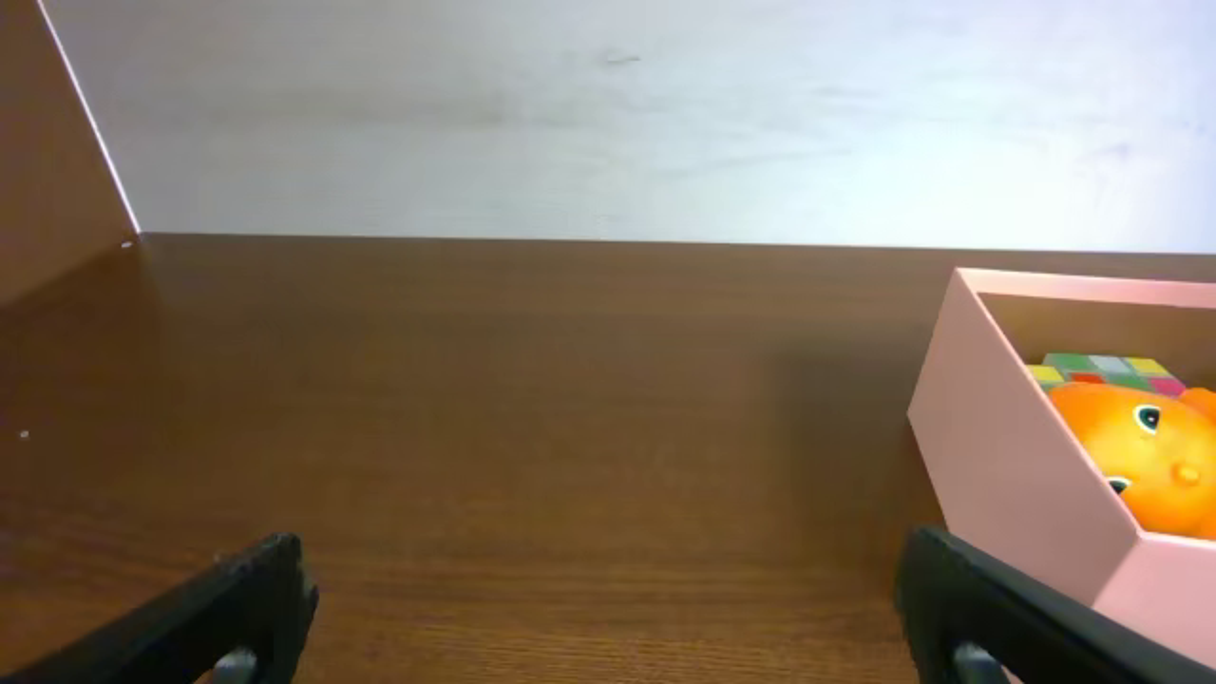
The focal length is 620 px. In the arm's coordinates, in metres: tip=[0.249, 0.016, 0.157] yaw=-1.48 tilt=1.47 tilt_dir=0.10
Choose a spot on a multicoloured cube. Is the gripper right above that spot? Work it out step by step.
Multicoloured cube: at (1125, 371)
Where the gripper would land: below the picture
Error right in the picture ≈ 0.275 m
Error up in the picture ≈ 0.207 m
Picture right, in the arm's axes = (cos(yaw), sin(yaw)) = (cos(-1.48), sin(-1.48)) = (0.091, -0.996)
Picture up, in the arm's axes = (-sin(yaw), cos(yaw)) = (0.996, 0.091)
Move = error right × picture right + error up × picture up = 0.275 × (0.091, -0.996) + 0.207 × (0.996, 0.091) = (0.231, -0.255) m
Goal = tip + move = (0.249, 0.016) + (0.231, -0.255) = (0.480, -0.239) m
Length of the move = √(0.231² + (-0.255)²) = 0.344 m
Lined up (within 0.02 m)? 0.344 ≥ 0.02, so no
